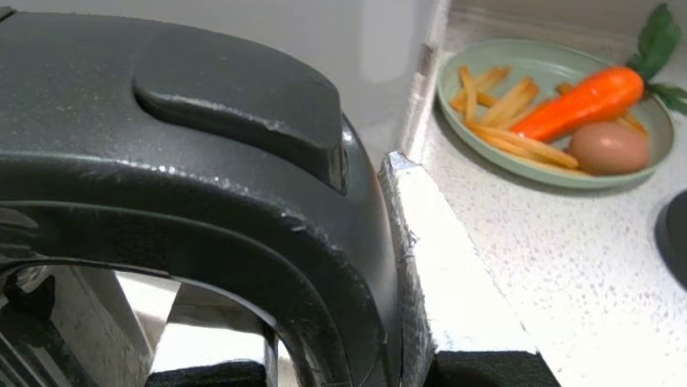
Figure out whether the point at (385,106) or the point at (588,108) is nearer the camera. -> point at (385,106)
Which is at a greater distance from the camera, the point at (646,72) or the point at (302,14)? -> point at (646,72)
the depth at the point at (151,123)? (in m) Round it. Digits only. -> 0.07
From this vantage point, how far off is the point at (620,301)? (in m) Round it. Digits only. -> 0.39
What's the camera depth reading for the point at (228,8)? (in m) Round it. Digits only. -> 0.17
